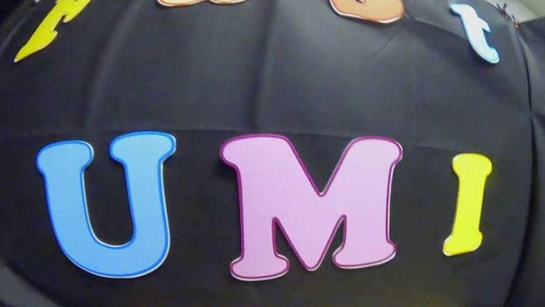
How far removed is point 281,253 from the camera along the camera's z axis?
0.501 meters

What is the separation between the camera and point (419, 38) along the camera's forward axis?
54.2 centimetres

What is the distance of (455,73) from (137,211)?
0.807 m

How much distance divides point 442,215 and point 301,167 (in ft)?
1.173

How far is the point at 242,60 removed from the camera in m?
0.517

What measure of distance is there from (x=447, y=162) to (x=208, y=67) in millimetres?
571

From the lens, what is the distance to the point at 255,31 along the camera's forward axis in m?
0.522

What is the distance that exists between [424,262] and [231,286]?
45.4 centimetres

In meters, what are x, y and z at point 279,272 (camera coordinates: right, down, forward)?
(0.003, 0.268, 0.498)

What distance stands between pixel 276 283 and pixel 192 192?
0.270 metres

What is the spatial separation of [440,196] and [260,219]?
0.406 metres

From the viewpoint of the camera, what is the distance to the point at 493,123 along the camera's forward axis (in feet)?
1.765

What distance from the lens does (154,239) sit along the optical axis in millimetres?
491

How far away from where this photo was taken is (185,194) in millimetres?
503

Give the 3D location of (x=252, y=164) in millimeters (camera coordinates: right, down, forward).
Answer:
(-37, 22, 501)

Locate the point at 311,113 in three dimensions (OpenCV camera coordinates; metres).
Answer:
(0.071, -0.088, 0.517)

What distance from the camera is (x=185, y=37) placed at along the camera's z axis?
0.520 meters

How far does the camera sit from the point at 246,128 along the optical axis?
0.510 meters
